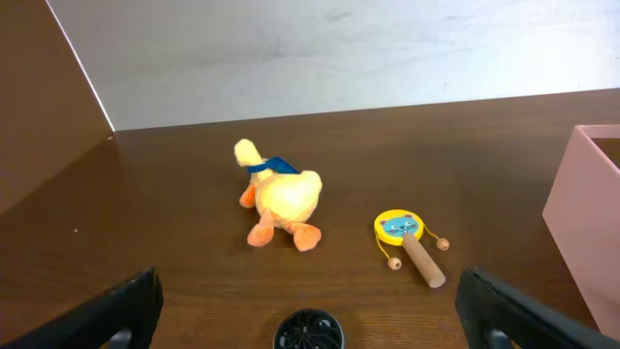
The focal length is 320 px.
the small wooden rattle drum lateral side relative to the gripper:
right
the yellow plush duck depth along approach from fingertips:
22.2 cm
the yellow plush duck offset from gripper (L/R):
3.0 cm left
the small wooden rattle drum ahead of fingertips along the gripper's axis:
20.2 cm
